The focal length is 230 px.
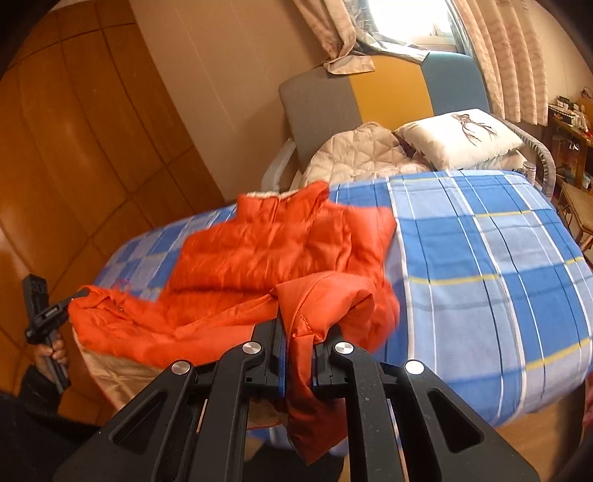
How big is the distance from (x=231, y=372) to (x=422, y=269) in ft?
1.147

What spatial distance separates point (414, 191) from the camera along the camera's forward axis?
474mm

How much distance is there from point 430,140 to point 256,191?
1.405 meters

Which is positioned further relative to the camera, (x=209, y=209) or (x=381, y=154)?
(x=209, y=209)

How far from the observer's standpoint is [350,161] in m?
0.896

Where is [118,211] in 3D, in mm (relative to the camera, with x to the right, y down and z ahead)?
(-1045, -219, 1032)

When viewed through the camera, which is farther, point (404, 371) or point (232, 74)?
point (232, 74)

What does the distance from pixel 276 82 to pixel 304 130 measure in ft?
1.590

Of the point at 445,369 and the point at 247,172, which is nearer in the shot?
the point at 445,369

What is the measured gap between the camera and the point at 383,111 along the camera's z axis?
2.956 ft

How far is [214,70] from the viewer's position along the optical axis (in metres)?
1.138

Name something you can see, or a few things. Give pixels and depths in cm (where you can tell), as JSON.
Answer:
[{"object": "white pillow", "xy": [459, 137], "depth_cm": 59.9}, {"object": "beige quilt", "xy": [355, 156], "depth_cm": 89.0}, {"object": "orange jacket", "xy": [267, 244]}, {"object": "checked bed", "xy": [481, 260], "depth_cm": 29.3}]

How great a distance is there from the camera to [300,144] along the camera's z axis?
1103 millimetres

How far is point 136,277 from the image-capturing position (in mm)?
649

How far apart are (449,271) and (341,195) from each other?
330 mm

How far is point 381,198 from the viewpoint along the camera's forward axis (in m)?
0.499

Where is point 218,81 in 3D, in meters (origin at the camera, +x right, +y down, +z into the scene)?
(-0.538, -1.143, 1.197)

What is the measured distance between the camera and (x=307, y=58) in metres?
1.012
